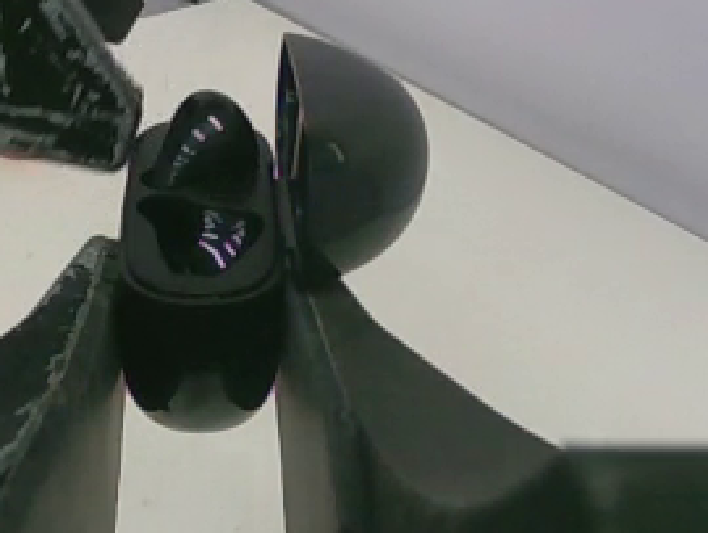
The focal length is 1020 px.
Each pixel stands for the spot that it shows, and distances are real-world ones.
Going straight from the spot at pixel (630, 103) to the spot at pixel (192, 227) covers 61 centimetres.
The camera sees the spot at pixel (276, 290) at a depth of 12 centimetres.
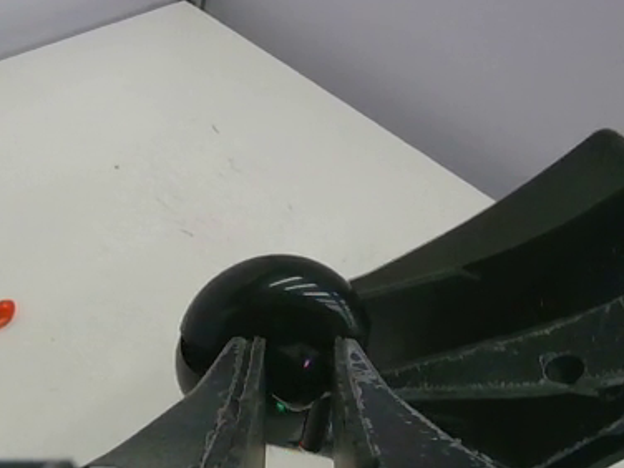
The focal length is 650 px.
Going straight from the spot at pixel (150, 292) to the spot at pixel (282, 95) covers 32 centimetres.
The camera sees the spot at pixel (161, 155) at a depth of 62 centimetres.
